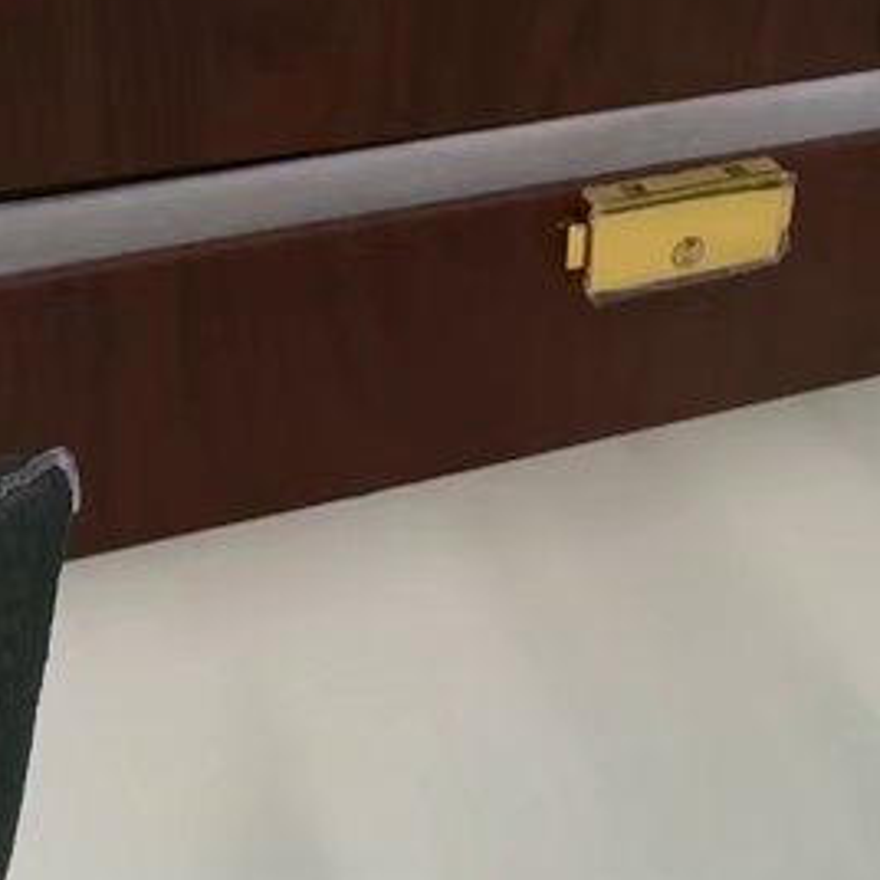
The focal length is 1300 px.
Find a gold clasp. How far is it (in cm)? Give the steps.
Location: (678, 228)
Edges: (566, 250), (792, 208)
Size in the image = sqrt((792 - 566)^2 + (250 - 208)^2) = 230 px
Physical size ≈ 3.7 cm
Depth = focal length * physical size / size in the image = 1300 * 3.7 / 230 = 20.9 cm
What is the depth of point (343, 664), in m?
0.18
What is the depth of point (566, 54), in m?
0.18
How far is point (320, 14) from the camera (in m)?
0.17
